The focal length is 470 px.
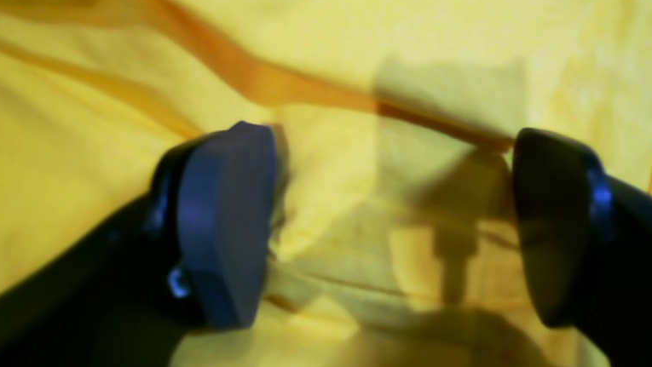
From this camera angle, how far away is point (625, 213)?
7.0cm

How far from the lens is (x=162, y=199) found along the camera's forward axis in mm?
81

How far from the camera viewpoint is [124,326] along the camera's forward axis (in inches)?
2.99

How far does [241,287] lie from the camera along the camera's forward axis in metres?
0.091

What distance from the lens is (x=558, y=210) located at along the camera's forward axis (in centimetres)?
8.3

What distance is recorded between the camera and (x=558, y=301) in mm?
82

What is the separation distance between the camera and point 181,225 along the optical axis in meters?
0.079

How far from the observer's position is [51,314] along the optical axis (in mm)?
64
